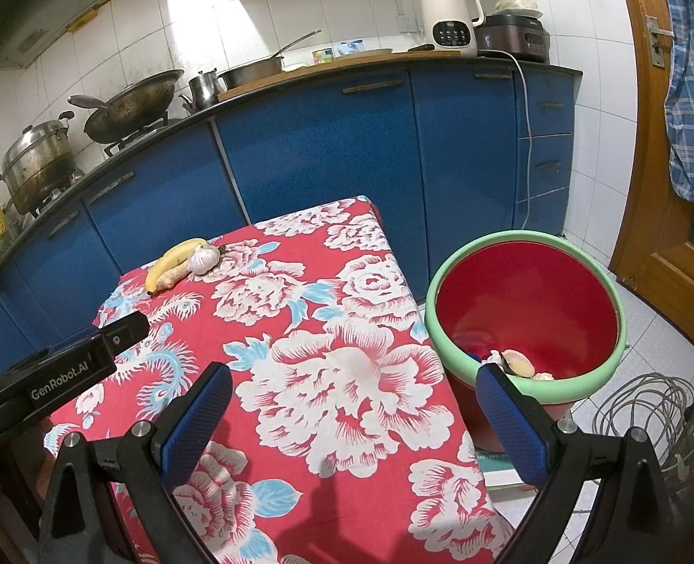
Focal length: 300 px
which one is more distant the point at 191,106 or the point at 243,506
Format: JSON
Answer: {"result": "point at 191,106"}
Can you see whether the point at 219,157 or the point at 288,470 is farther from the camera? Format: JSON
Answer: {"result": "point at 219,157"}
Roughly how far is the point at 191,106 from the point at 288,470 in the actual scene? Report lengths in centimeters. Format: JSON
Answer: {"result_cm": 111.8}
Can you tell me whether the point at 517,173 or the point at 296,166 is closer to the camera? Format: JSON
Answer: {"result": "point at 296,166"}
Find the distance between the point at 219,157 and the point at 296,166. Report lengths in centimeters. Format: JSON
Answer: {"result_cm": 18.0}
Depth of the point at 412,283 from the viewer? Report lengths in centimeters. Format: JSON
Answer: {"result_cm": 94.9}
